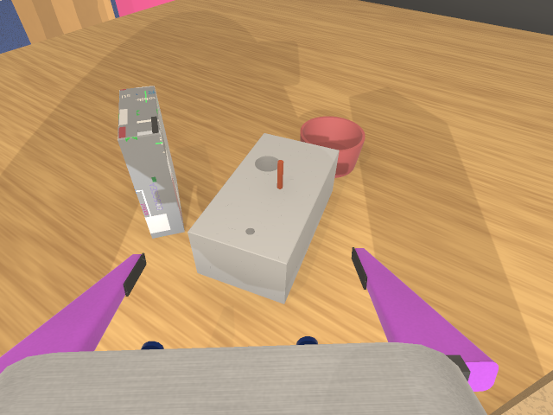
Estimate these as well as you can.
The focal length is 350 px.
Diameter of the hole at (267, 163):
2.0 cm
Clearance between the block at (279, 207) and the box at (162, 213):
2.9 cm
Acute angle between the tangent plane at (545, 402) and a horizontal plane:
90°
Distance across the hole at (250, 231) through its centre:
0.6 cm
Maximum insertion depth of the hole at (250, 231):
0.4 cm
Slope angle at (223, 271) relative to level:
90°
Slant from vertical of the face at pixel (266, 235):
90°
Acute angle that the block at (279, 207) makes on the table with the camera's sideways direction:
68°
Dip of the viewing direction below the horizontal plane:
44°
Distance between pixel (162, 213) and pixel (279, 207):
9.0 cm
